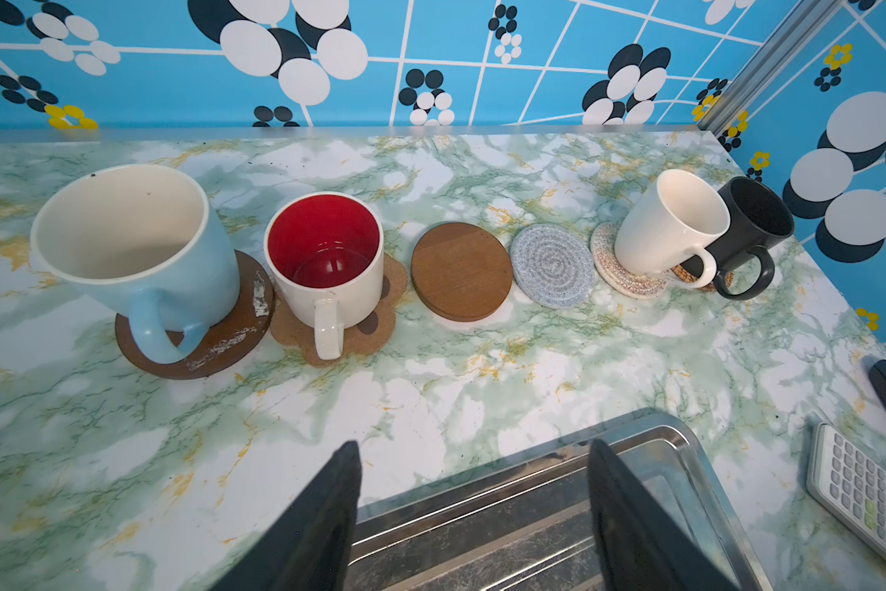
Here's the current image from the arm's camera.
If the picture were mirrored horizontally, on which side of the brown disc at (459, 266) would the red-lined mug at (325, 238) show up, left or right? Answer in JSON. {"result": "right"}
Hooking the blue mug at (128, 234) and towing it rightward across the picture would take it which way, toward the centre or away from the centre? Answer in JSON. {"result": "toward the centre"}
In a depth image where larger numbers mean farther from the camera, which would have the smaller value, the brown disc or the blue mug at (128, 234)? Answer in JSON. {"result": "the blue mug"}
In the picture, if the black mug at (734, 247) slid a little to the left, would the sideways gap between the black mug at (734, 247) and the brown disc widen? Answer in JSON. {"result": "no"}
Seen through the front of a slide of this image, which side holds the blue mug at (128, 234), right or left? Answer in JSON. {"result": "left"}
Suppose the photo fades out column by column, beginning on the left. Is the black mug at (734, 247) gone before the middle of the picture? Answer in JSON. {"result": "no"}
